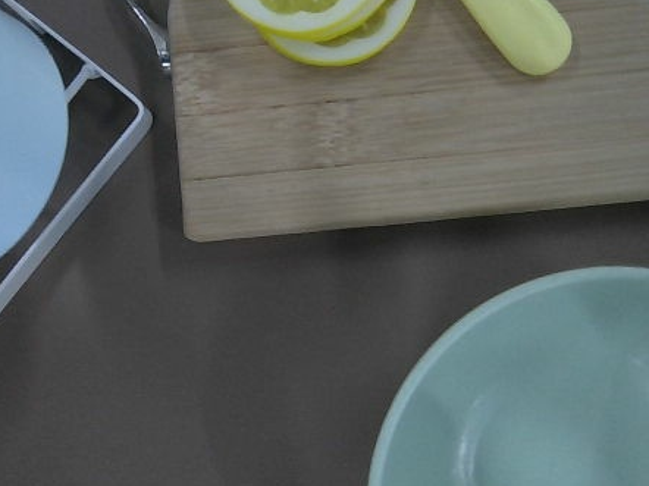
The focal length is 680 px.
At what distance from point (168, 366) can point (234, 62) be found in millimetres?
109

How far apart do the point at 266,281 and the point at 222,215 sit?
30 millimetres

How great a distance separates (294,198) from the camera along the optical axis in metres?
0.229

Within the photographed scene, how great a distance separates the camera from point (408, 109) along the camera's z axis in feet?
0.759

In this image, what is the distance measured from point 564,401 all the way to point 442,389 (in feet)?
0.170

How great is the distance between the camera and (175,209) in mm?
244

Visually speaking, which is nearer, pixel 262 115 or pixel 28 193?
pixel 28 193

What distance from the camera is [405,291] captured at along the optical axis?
242 mm

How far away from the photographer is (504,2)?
0.224m

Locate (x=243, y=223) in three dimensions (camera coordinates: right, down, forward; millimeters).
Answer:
(-27, -6, 229)

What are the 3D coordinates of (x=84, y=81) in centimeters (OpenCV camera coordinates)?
(-8.5, -5.7, 23.6)

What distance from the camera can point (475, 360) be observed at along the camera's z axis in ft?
0.715

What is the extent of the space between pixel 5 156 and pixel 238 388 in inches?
4.86

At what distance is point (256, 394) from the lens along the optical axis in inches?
9.43

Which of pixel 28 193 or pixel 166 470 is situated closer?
pixel 28 193

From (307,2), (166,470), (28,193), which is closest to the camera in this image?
(28,193)

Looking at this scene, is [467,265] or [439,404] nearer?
[439,404]

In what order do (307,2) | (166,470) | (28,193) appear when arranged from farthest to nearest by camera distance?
(166,470)
(307,2)
(28,193)

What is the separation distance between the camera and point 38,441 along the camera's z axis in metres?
0.238

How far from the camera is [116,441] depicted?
23.8 centimetres

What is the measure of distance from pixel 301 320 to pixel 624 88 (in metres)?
0.133

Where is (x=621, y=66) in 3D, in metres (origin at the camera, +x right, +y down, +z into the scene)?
(0.099, -0.059, 0.233)

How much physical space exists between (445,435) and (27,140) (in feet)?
0.529
